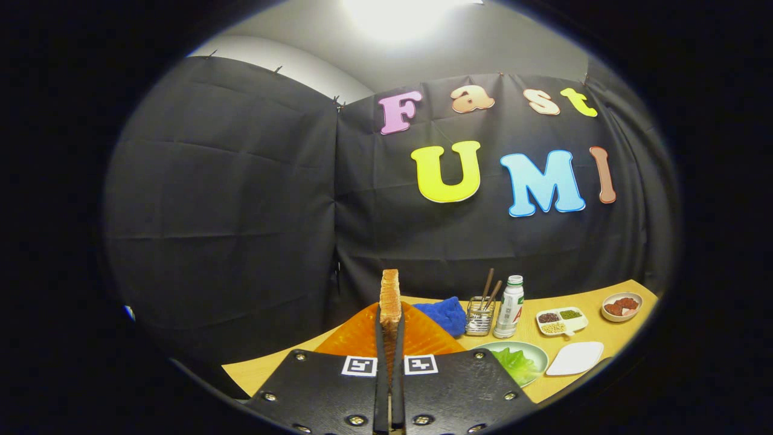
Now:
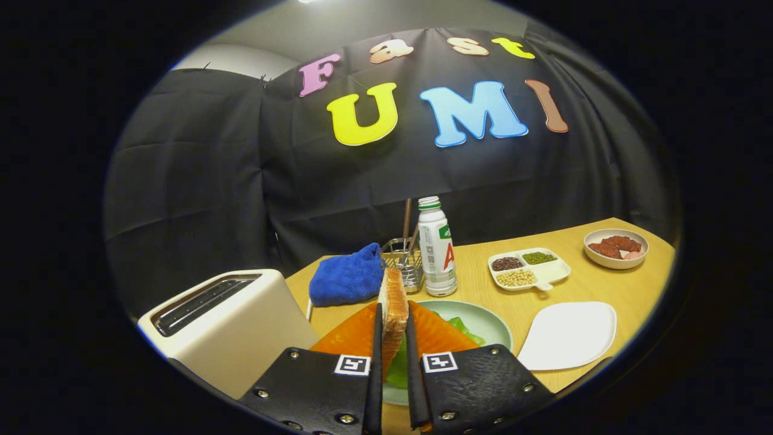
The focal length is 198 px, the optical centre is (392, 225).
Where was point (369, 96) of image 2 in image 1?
[454, 153]
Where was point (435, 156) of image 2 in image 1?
[506, 223]
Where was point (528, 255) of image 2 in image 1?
[563, 312]
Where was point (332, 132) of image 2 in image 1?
[416, 183]
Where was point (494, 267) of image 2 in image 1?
[540, 320]
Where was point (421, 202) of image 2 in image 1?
[510, 279]
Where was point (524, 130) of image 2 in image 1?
[582, 205]
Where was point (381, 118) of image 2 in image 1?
[465, 179]
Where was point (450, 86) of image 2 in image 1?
[527, 153]
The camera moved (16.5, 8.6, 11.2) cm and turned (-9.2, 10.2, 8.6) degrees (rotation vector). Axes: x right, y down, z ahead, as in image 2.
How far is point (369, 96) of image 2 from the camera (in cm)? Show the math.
In image 1: (454, 153)
Lens distortion: too large to triangulate
Depth by eye ≈ 64.8 cm
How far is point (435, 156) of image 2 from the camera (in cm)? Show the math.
In image 1: (506, 223)
Lens distortion: too large to triangulate
Depth by eye ≈ 63.1 cm
